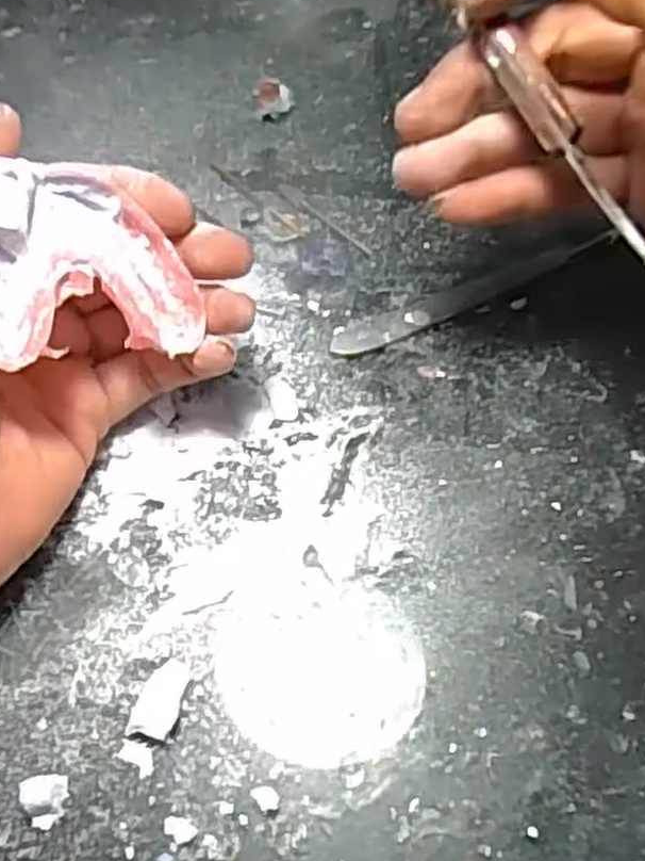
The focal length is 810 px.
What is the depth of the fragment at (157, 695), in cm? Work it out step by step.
Edge pixels: (175, 658), (145, 740)
Actual size: about 2.5 cm
Size in the image = sqrt((175 - 145)^2 + (740 - 658)^2) = 87 px
Depth = focal length * actual size / size in the image = 810 * 2.5 / 87 = 23.3 cm
